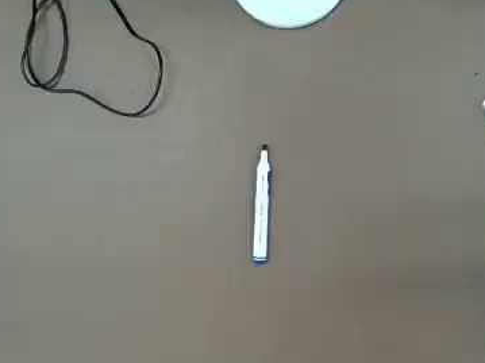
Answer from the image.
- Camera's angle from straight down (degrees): 5
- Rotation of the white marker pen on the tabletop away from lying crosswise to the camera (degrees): 88
